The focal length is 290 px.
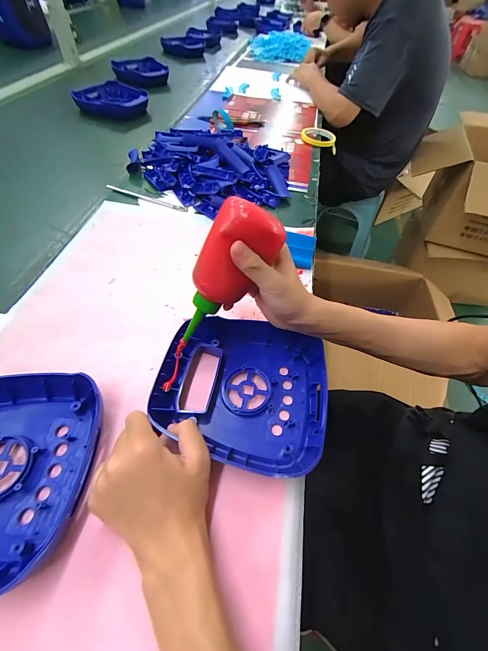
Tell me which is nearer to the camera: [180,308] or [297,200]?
[180,308]

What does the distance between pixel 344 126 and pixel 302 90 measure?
0.878 ft

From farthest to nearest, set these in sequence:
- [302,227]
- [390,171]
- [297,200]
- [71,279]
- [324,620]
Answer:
[390,171] > [297,200] > [302,227] > [71,279] > [324,620]

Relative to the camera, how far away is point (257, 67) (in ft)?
3.609

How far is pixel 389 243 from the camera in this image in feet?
6.439

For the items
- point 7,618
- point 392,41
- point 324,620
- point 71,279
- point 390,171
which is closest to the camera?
point 7,618

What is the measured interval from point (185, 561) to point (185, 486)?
0.157 ft

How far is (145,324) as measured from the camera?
40.7cm

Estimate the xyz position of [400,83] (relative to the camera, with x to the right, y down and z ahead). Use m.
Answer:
(0.471, -0.730, 0.823)

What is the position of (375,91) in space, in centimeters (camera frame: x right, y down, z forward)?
(38.9, -69.6, 81.7)

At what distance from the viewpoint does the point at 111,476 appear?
0.787ft

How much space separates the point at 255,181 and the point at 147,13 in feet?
7.876

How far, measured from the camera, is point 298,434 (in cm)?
31.8

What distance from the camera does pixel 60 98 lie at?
0.876 metres

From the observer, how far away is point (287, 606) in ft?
0.813

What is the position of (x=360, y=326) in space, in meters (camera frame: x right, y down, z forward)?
(0.132, 0.000, 0.328)

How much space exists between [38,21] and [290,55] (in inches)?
41.20

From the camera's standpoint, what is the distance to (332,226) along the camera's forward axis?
166.5cm

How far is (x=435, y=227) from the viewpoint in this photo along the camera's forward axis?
43.83 inches

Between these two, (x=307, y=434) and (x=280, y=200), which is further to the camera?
(x=280, y=200)

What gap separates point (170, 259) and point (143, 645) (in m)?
0.423

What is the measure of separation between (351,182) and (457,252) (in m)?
0.520

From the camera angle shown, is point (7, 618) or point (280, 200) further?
point (280, 200)
